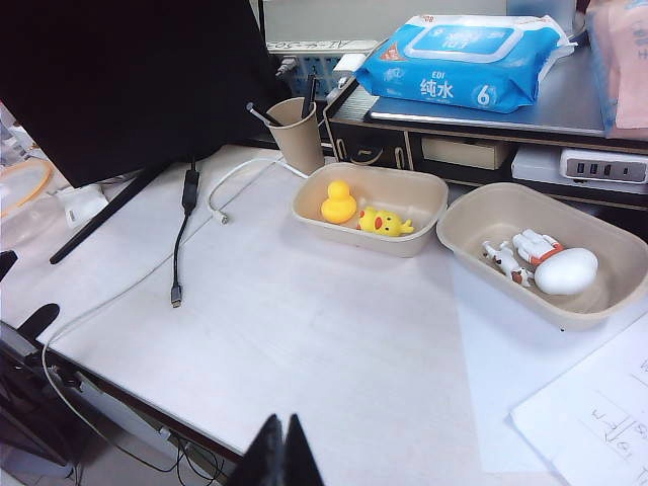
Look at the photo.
The tan paper cup at pixel (298, 133) closer than 310 millimetres to the lens? (yes/no) Answer: no
In terms of distance from the camera, does the wooden shelf at pixel (476, 127) exceed point (45, 108)? (yes/no) Answer: no
Need the camera-distance difference: point (191, 290) minus the white table at pixel (334, 335). I need it in mm. Answer: about 99 millimetres
Distance of point (35, 86) from the lens (mm)? Answer: about 616 millimetres
How far is point (522, 146) from where the picture was taken (mm)? Answer: about 510 millimetres
Of the two, point (80, 367) and point (541, 465), which one is farther back? Answer: point (80, 367)
dist the tan paper cup at pixel (298, 133) to point (541, 465) (mm)? Answer: about 466 millimetres
Camera-to-point (264, 333) range (mm)? Answer: about 497 millimetres
